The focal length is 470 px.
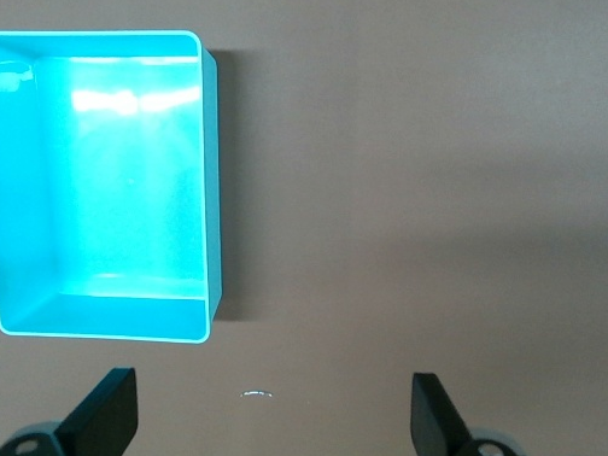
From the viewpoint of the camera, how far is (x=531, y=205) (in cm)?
55.7

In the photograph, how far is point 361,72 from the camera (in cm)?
53.4

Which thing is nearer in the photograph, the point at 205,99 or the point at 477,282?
the point at 205,99

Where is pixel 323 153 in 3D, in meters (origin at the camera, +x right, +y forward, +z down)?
(0.024, 0.556, -0.089)

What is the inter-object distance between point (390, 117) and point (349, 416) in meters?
0.395

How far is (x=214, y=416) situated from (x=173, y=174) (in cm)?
33.4

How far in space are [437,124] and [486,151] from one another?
0.219 ft

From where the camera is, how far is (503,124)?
53.9 cm

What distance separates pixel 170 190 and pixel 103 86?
0.145 metres

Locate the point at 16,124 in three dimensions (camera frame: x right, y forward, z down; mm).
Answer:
(-329, 528, -118)

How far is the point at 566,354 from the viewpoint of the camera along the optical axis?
59.6 cm

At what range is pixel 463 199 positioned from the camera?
1.836 feet

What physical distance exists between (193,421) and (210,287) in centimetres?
23.4

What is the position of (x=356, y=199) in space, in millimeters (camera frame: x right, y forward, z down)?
(63, 566, -35)

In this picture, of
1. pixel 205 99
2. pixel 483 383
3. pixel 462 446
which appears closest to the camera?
pixel 462 446

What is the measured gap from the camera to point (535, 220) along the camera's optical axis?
56.1cm

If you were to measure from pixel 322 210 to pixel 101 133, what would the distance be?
285 millimetres

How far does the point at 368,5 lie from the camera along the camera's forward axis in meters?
0.517

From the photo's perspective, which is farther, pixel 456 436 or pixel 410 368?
pixel 410 368

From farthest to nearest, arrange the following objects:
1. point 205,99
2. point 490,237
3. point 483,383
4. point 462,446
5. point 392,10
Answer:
1. point 483,383
2. point 490,237
3. point 392,10
4. point 205,99
5. point 462,446

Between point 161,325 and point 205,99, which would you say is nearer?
point 205,99

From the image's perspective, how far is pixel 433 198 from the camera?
22.09 inches

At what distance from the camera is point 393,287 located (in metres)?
0.588
